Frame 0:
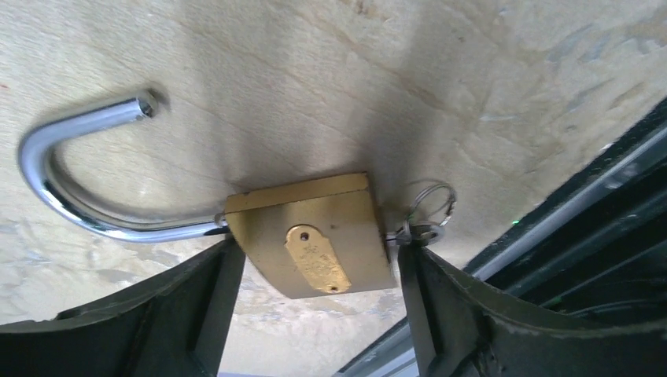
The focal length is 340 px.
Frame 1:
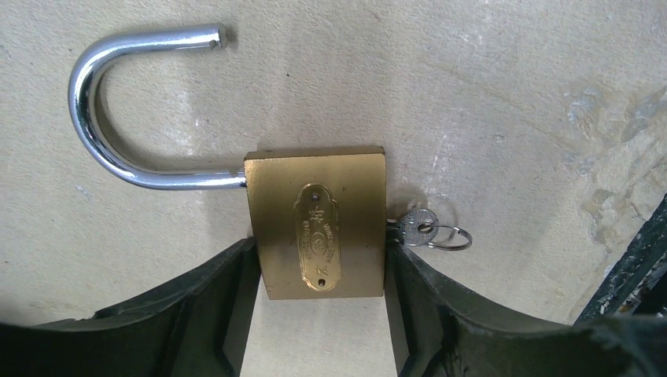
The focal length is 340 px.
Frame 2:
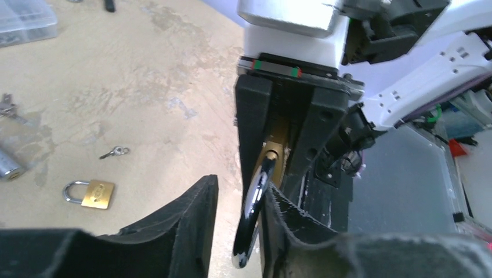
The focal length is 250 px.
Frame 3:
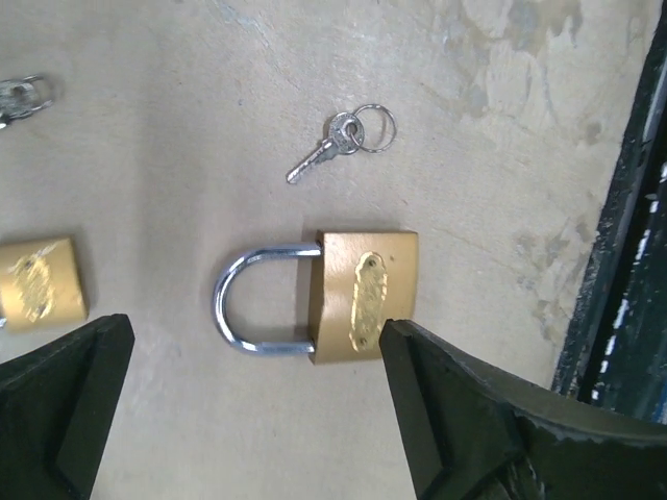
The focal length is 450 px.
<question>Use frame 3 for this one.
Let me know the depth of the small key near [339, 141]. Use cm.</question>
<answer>The small key near [339, 141] sits about 21.2 centimetres away.</answer>
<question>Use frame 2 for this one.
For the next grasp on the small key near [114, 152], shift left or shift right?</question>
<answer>From what I can see, left.</answer>
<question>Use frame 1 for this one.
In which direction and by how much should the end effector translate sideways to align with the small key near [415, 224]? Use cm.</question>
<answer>Best guess: 4.1 centimetres right.</answer>
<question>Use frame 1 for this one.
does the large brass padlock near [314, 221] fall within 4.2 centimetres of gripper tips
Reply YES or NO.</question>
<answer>YES.</answer>
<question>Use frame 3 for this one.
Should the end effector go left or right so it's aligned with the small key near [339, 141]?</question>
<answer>Confirmed: right.</answer>
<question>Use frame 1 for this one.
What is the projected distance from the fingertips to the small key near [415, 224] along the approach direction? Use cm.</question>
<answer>That'd be 0.7 centimetres.</answer>
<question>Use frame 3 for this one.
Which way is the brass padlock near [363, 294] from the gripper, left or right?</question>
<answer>right</answer>
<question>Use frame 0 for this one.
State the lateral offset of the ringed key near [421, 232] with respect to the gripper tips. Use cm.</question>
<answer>For the ringed key near [421, 232]: 4.1 centimetres right.</answer>
